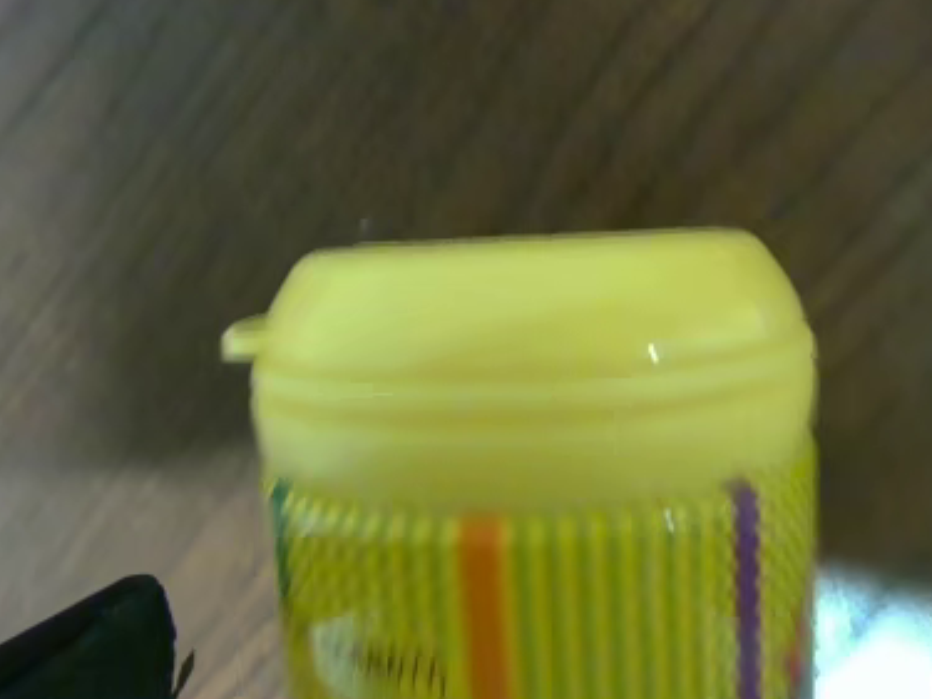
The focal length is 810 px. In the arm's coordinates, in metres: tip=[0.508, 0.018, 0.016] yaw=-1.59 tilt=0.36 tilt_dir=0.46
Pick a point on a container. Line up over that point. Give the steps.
Container: pixel (538, 396)
Spot straight below the gripper: (573, 561)
Error right in the picture ≈ 0.003 m
Error up in the picture ≈ 0.034 m
Picture right, in the arm's axes = (cos(yaw), sin(yaw)) = (cos(-1.59), sin(-1.59)) = (-0.019, -1.000)
Picture up, in the arm's axes = (-sin(yaw), cos(yaw)) = (1.000, -0.019)
Move = error right * picture right + error up * picture up = 0.003 * (-0.019, -1.000) + 0.034 * (1.000, -0.019) = (0.034, -0.004) m
New position = tip + move = (0.508, 0.018) + (0.034, -0.004) = (0.542, 0.014) m
Length of the move = sqrt(0.034^2 + (-0.004)^2) = 0.034 m
Lined up before moving (within 0.02 m)? 0.034 >= 0.02, so no
